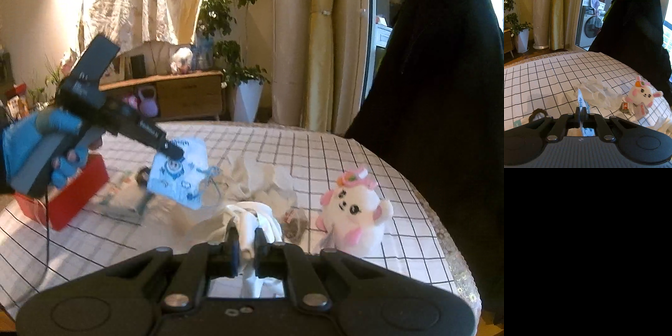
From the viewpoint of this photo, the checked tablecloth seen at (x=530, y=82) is 13.0 inches away.
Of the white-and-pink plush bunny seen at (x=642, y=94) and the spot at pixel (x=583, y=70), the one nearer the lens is the white-and-pink plush bunny seen at (x=642, y=94).
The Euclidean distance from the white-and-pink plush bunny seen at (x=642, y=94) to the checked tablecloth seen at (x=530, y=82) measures 16.5 inches.
